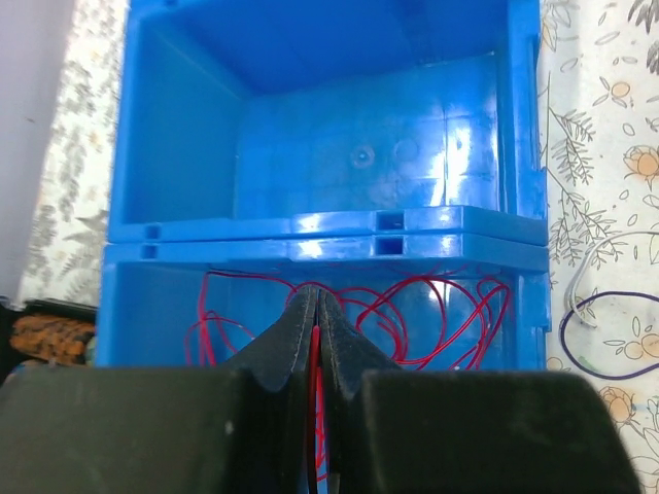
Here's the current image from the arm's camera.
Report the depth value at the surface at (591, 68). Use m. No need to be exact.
0.25 meters.
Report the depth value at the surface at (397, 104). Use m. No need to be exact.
0.29 meters.
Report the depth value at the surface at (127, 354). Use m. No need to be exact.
0.24 meters.
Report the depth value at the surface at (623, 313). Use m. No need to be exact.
0.23 meters.
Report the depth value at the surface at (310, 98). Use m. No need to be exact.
0.32 meters.
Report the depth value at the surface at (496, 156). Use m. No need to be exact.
0.26 meters.
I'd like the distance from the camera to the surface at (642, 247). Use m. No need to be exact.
0.23 meters.
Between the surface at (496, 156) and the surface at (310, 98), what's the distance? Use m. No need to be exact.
0.15 meters.
